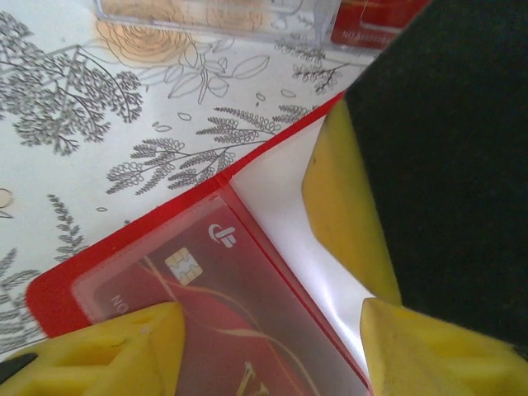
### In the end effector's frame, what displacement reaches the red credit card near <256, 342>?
0.5 centimetres to the left / 2.0 centimetres down / 0.7 centimetres forward

